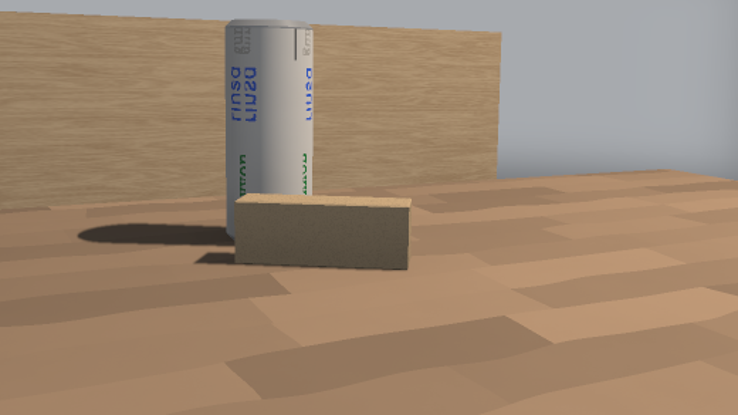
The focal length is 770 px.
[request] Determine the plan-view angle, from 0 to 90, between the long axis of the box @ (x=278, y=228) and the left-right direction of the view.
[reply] 7°
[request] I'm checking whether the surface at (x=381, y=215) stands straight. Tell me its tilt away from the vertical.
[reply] 0°
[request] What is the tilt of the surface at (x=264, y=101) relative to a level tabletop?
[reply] 90°
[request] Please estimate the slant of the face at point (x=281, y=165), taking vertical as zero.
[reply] 0°
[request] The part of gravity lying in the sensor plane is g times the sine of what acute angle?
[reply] 79°
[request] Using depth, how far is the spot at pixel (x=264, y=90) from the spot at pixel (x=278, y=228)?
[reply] 8 cm
